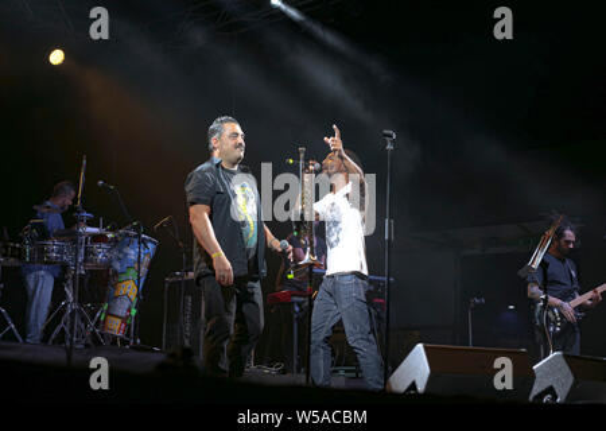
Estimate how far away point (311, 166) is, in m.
4.766
